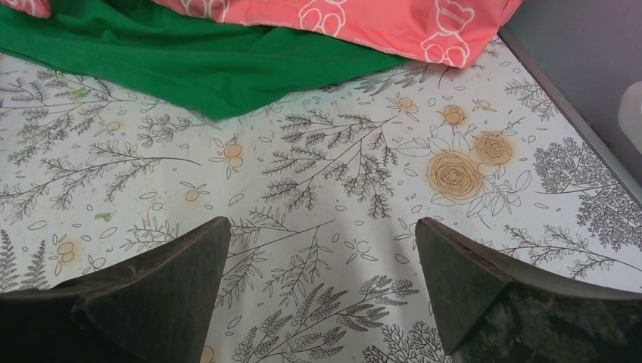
Operator: Determine which is closer to the fingertips between the green cloth at (189,63) and the pink bear-printed sheet at (364,18).
Robot: closer: the green cloth
